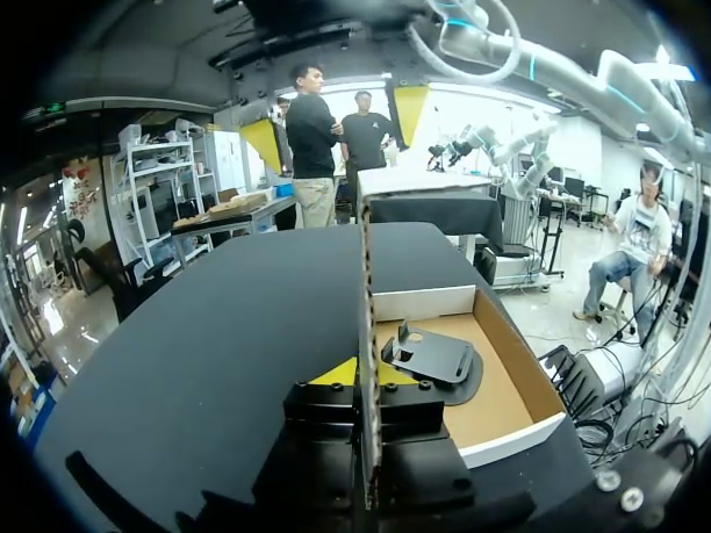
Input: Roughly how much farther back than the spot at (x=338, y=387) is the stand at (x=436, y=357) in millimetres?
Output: 148 mm
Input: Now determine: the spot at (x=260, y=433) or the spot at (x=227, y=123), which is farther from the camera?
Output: the spot at (x=227, y=123)
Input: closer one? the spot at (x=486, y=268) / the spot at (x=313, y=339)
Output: the spot at (x=313, y=339)
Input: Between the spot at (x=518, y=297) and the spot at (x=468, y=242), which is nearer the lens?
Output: the spot at (x=468, y=242)
